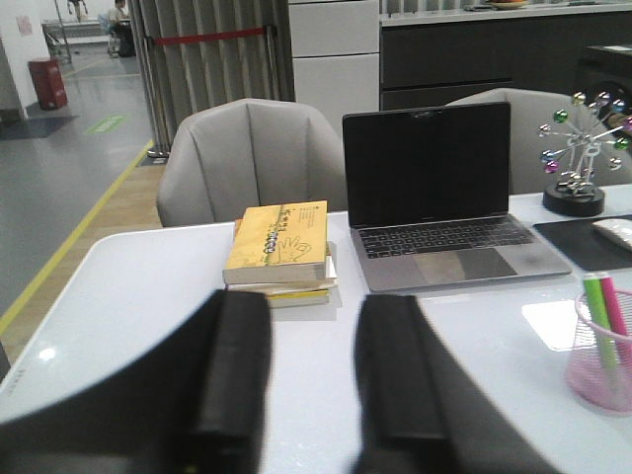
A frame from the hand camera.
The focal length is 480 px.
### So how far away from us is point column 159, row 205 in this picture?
107.8 centimetres

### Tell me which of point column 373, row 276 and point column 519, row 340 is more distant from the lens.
Point column 373, row 276

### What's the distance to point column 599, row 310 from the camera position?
50.2 centimetres

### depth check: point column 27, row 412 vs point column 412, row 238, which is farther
Point column 412, row 238

